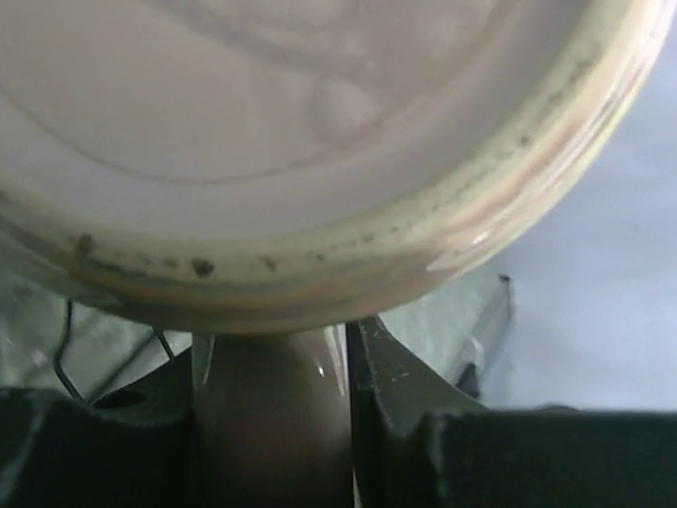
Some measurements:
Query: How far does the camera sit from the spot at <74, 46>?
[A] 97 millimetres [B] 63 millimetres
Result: B
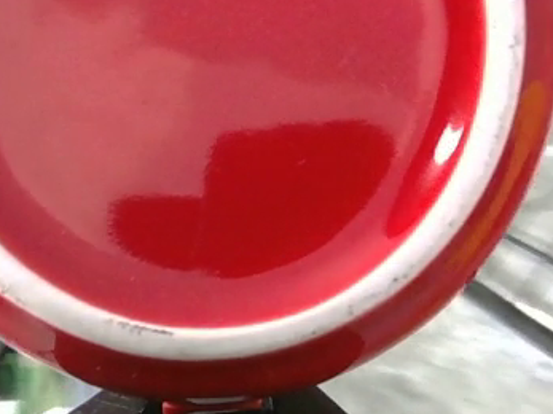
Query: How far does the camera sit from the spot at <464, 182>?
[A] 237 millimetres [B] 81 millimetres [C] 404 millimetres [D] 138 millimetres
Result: B
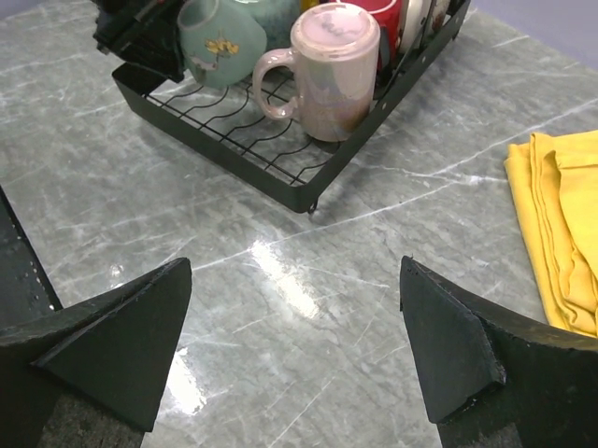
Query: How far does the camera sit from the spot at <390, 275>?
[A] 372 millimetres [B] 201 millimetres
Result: A
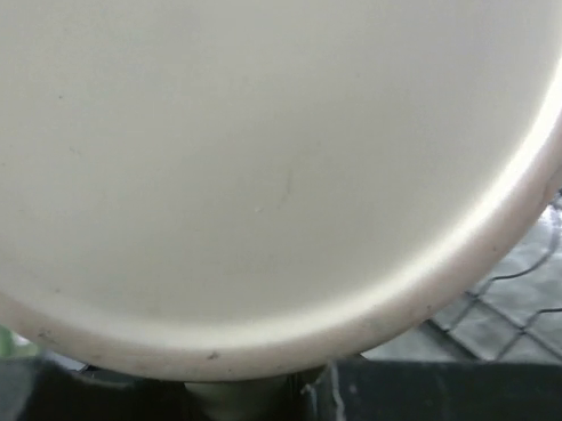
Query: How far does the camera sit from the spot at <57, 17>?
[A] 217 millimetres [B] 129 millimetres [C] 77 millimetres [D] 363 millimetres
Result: C
